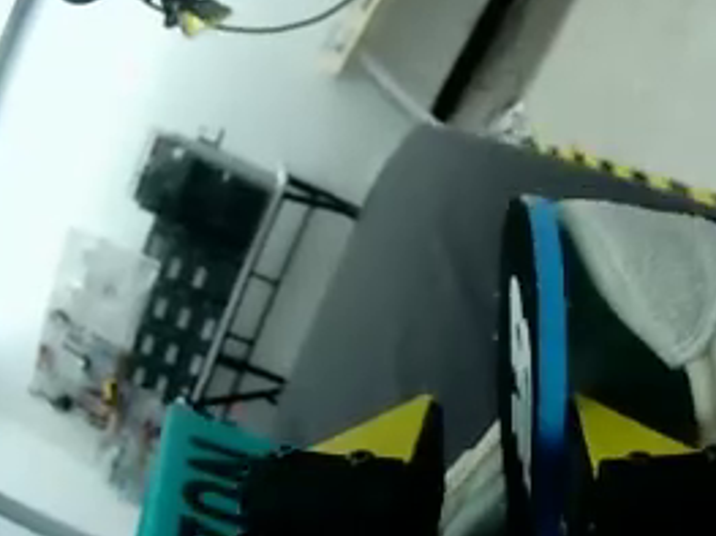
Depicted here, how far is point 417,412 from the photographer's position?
0.107 metres

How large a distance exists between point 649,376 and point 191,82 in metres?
2.981

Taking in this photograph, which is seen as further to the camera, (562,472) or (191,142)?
(191,142)

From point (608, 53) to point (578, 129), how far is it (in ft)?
1.034

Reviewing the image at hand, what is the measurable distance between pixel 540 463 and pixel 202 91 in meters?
2.967

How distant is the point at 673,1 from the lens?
1508mm

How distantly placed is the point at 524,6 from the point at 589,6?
0.715 m

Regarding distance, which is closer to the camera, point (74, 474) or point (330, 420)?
point (330, 420)

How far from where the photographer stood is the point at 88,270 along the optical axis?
2.903 m

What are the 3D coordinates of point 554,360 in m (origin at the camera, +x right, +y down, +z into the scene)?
(0.034, 0.017, 0.098)

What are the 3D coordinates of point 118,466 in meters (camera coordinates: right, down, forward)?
(-1.581, 1.283, 3.323)

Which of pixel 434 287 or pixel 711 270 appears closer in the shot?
pixel 711 270

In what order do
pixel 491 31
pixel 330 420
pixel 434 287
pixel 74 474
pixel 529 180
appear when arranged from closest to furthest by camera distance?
pixel 529 180, pixel 434 287, pixel 330 420, pixel 491 31, pixel 74 474

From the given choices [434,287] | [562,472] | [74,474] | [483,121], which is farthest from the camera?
[74,474]

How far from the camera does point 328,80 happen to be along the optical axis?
2.839m

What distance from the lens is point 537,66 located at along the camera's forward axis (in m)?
2.294

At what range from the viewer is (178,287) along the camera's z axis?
2.734 metres

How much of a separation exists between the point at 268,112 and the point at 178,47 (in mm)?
593

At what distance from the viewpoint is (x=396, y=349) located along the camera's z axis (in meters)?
0.497

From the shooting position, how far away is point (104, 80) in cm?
273.4

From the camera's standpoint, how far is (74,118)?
278.3 centimetres

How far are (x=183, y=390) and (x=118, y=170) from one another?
1.179 m

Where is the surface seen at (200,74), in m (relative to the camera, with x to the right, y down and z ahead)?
(-0.845, -0.941, 2.765)
